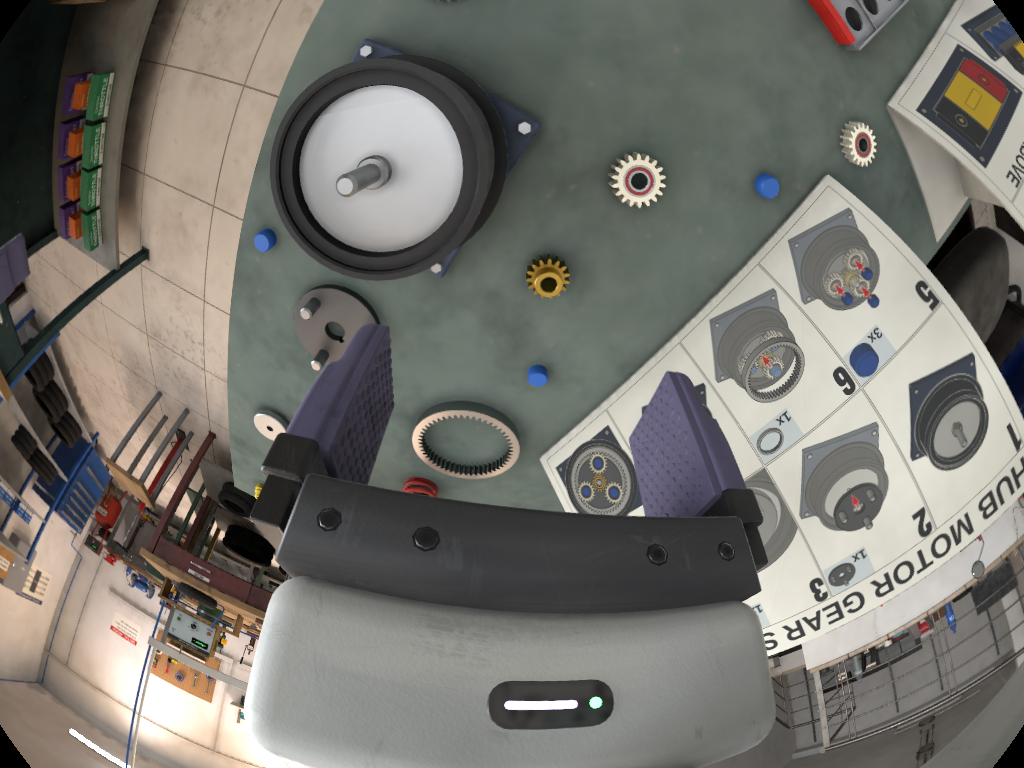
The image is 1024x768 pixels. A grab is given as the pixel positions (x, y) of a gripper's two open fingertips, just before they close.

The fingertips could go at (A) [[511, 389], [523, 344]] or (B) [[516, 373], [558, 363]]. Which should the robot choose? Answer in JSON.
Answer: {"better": "B", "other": "misses"}

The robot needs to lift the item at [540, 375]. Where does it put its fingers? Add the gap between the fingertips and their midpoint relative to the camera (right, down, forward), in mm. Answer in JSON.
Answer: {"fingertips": [[516, 373], [560, 371]], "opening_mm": 41, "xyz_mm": [25, -11, 345]}

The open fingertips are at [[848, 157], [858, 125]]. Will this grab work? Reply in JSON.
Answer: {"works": false, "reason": "too_narrow"}

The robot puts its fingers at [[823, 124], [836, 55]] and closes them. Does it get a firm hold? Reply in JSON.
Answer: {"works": false, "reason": "misses"}

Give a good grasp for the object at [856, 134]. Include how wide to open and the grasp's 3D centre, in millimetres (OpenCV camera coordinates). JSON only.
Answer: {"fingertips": [[852, 174], [856, 110]], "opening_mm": 60, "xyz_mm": [290, -204, 166]}

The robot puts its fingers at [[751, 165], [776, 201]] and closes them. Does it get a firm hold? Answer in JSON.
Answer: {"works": true}

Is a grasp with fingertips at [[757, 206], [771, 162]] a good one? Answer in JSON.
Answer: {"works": true}

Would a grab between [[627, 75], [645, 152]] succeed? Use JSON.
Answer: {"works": false, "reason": "finger_hits_object"}

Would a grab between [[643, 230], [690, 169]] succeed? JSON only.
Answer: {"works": false, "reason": "misses"}

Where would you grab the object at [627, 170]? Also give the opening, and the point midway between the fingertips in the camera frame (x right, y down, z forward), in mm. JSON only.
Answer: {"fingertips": [[613, 212], [656, 145]], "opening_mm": 61, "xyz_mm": [87, -145, 225]}

